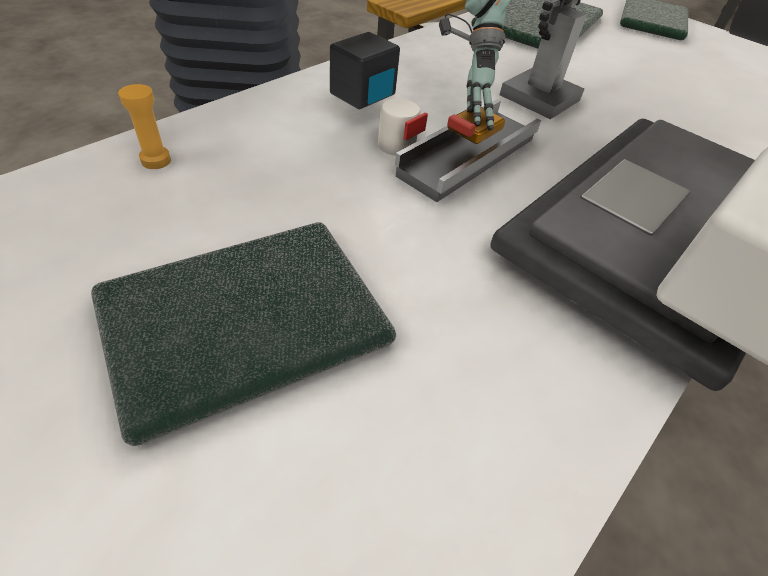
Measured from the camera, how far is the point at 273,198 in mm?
845

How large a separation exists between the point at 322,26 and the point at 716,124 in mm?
2843

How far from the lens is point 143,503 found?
505 mm

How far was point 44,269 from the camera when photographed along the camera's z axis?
0.699 m

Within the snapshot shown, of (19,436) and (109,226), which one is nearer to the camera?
(19,436)

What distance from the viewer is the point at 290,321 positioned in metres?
0.637

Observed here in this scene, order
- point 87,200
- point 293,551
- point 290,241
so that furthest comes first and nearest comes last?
point 87,200
point 290,241
point 293,551

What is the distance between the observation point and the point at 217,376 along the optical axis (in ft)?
1.887

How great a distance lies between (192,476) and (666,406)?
0.579 m

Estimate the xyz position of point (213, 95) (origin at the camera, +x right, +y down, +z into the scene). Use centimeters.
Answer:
(-42.2, -47.7, 122.4)

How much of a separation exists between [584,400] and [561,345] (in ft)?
0.279

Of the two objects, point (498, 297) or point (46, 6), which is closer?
point (498, 297)

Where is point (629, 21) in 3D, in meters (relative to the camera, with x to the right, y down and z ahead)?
(0.753, -0.817, 1.516)

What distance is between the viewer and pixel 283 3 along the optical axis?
1.126 metres

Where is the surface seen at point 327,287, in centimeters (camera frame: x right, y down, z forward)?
(-7.8, -0.1, 68.1)

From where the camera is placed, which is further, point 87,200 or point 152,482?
point 87,200

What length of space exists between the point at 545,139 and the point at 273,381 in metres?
0.791

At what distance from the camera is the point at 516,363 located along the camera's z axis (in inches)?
25.97

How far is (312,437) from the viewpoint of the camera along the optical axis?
22.32 inches

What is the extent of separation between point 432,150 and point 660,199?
401 millimetres

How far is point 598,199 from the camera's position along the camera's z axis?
0.770 metres

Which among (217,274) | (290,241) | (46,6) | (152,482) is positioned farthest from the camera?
(46,6)

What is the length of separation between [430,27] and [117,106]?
1811mm
